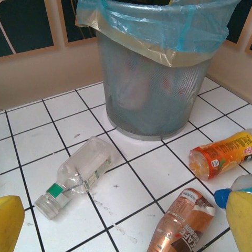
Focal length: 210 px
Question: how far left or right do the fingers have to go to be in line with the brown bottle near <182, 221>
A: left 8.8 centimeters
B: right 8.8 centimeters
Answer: B

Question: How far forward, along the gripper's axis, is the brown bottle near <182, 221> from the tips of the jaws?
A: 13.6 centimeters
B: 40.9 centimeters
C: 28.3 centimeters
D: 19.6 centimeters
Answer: A

